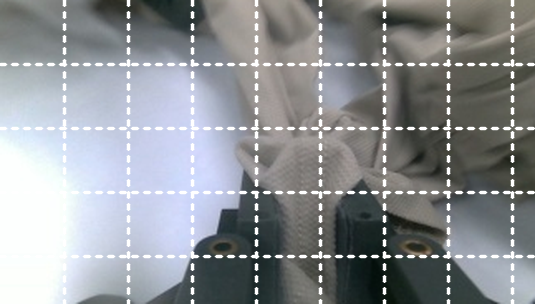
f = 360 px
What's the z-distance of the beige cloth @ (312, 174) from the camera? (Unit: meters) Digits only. 0.091
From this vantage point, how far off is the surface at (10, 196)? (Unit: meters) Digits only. 0.147
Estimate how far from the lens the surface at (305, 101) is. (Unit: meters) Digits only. 0.131
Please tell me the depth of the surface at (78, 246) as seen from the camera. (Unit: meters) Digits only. 0.136
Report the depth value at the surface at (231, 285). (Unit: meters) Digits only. 0.061
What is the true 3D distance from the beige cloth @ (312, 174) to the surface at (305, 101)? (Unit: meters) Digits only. 0.047
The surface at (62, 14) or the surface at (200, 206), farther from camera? surface at (62, 14)
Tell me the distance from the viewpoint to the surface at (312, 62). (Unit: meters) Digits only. 0.150
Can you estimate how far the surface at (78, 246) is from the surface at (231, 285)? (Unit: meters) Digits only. 0.102
